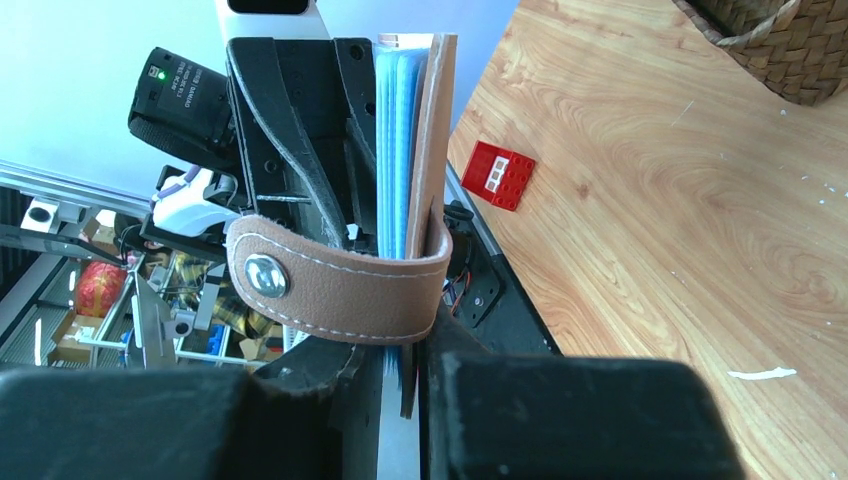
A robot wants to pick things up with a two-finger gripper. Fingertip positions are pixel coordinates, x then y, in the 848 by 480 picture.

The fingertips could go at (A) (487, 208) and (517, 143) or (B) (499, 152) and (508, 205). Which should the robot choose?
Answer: A

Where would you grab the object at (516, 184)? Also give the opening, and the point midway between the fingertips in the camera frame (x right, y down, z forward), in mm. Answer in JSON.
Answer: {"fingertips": [[488, 208], [515, 144]], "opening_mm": 83, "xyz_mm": [101, -75, 529]}

